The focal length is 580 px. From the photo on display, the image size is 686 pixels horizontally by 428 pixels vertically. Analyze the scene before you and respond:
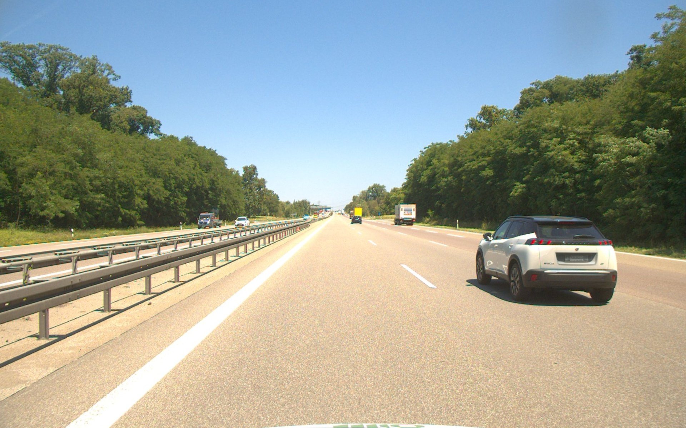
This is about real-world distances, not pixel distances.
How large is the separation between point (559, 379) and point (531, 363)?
66 cm

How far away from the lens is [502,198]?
233ft

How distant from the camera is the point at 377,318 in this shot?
8663 mm

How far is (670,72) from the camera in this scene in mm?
33680

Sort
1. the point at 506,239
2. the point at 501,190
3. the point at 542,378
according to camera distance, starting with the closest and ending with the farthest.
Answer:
the point at 542,378, the point at 506,239, the point at 501,190

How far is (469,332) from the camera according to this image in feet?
25.1

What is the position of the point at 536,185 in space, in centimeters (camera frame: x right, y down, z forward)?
(1891, -239, 5797)

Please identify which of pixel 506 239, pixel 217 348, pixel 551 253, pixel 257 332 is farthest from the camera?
pixel 506 239

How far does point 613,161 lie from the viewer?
36.8 metres

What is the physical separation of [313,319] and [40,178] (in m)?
57.7

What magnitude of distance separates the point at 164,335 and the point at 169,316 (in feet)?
4.48

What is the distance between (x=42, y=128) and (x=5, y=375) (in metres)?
64.7

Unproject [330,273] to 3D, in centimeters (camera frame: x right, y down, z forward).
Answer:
(-49, 159, 1533)

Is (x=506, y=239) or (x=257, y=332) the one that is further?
(x=506, y=239)

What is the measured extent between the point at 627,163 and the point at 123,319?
34423mm

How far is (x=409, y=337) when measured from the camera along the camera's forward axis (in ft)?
23.9

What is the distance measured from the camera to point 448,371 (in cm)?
575

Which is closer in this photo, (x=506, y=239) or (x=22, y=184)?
(x=506, y=239)

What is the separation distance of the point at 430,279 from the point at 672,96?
1177 inches

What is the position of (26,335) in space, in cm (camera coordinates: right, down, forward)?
(-411, 152, 737)

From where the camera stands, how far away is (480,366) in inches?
235

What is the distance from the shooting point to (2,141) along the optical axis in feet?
194

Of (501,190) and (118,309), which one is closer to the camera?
(118,309)
